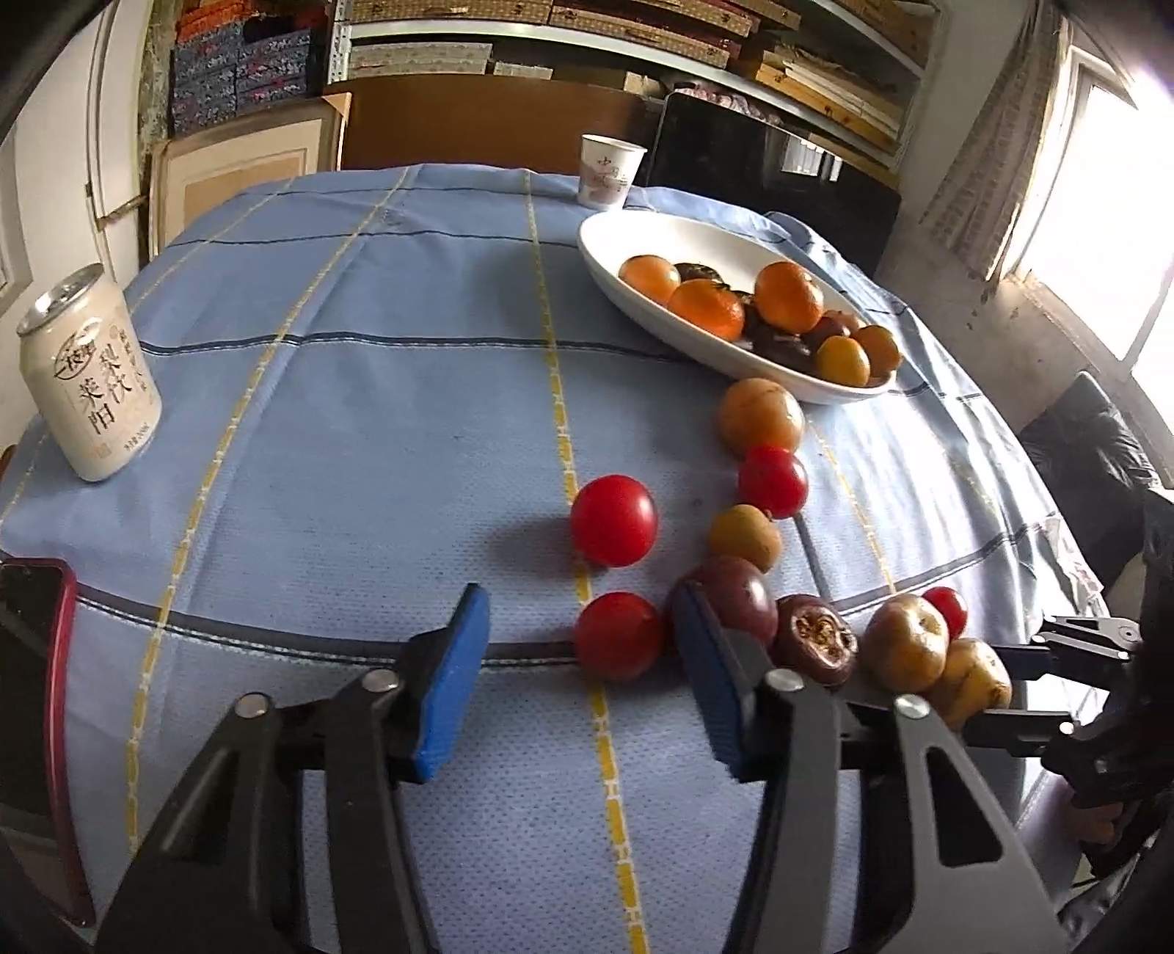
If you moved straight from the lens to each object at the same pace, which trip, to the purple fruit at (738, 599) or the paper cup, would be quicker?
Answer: the purple fruit
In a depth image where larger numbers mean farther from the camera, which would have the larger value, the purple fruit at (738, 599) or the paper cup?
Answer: the paper cup
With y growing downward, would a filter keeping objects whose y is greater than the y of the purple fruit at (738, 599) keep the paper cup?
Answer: no
